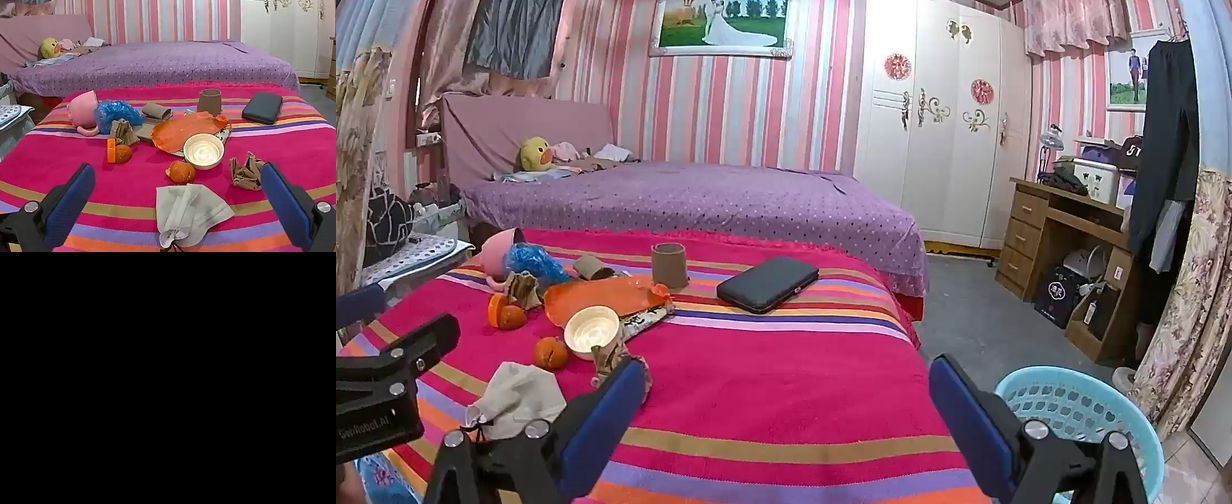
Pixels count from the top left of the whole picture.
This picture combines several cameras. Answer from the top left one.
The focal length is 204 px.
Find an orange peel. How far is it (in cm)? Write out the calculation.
Location: (182, 170)
Endpoints: (172, 181), (190, 164)
Span in the image = √((190 − 172)² + (181 − 164)²) = 25 px
Real span ≈ 3.3 cm
Distance from the camera = focal length × real span / span in the image = 204 × 3.3 / 25 = 26.9 cm
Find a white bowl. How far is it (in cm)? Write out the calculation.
Location: (203, 151)
Endpoints: (183, 151), (224, 151)
Span in the image = 224 − 183 = 41 px
Real span ≈ 6.2 cm
Distance from the camera = focal length × real span / span in the image = 204 × 6.2 / 41 = 30.8 cm
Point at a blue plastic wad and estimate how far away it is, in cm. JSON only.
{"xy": [118, 114], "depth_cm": 37.8}
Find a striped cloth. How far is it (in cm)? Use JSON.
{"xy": [291, 148], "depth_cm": 32.0}
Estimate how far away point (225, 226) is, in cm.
19.7
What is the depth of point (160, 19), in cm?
284.8
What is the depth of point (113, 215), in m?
0.212
